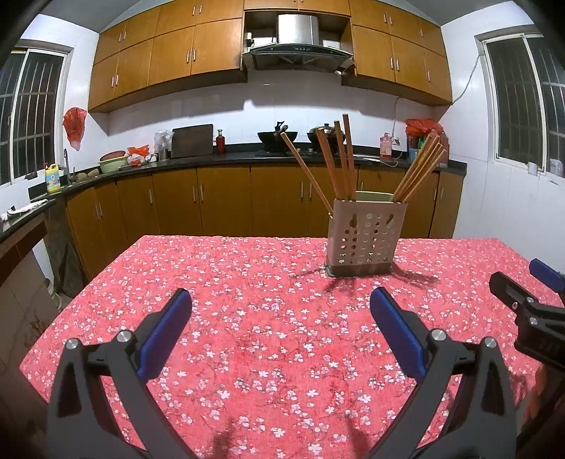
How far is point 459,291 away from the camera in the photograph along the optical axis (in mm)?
303

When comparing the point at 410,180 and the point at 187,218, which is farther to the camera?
the point at 187,218

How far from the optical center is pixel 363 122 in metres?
1.821

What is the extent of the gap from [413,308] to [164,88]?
7.221 ft

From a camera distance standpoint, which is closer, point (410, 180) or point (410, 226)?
point (410, 180)

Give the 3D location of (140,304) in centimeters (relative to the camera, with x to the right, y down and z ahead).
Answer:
(-23.0, 12.1, 28.5)

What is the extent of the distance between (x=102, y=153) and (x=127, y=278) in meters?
2.343

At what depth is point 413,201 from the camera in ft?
5.061

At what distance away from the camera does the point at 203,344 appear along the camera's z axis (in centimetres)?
23.3

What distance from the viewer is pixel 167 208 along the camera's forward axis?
147.8cm

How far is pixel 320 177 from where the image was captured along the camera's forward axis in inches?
57.23

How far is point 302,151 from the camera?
1574 mm

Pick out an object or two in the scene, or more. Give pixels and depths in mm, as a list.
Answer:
- dark counter (247, 157): 1441 mm
- red floral tablecloth (268, 317): 287 mm
- beige perforated utensil holder (365, 238): 356 mm

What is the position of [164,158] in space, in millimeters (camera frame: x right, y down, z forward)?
(-1117, -689, 1770)

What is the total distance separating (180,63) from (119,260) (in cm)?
171.0

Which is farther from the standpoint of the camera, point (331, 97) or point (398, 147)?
point (398, 147)

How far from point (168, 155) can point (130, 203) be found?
2.124ft

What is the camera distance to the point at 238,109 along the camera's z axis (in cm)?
174.7
